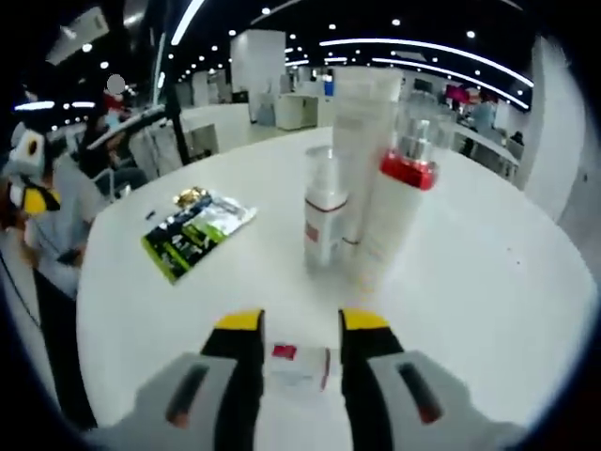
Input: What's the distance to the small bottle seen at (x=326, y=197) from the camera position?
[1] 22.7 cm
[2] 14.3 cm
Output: 2
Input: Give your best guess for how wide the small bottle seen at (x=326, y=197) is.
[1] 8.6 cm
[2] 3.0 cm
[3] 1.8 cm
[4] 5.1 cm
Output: 2
